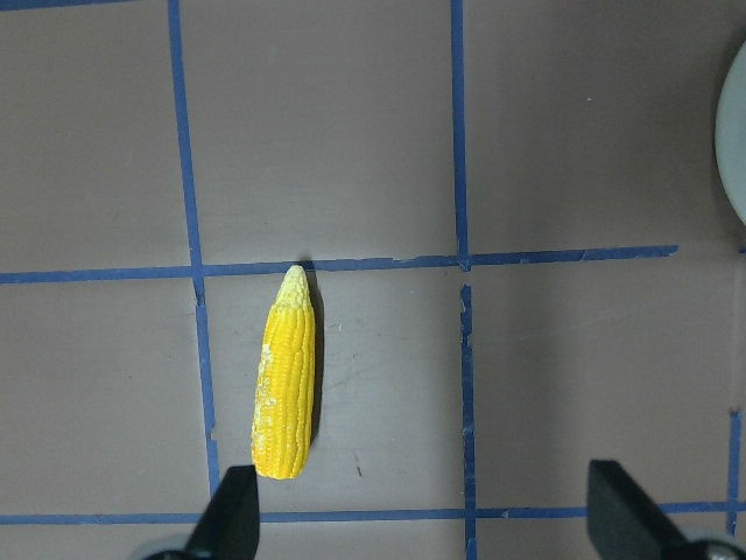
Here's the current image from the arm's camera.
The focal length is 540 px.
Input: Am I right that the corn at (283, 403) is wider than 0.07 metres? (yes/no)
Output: No
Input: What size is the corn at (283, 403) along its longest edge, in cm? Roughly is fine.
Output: 18 centimetres
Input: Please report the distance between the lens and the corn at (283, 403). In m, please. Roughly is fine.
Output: 0.45 metres
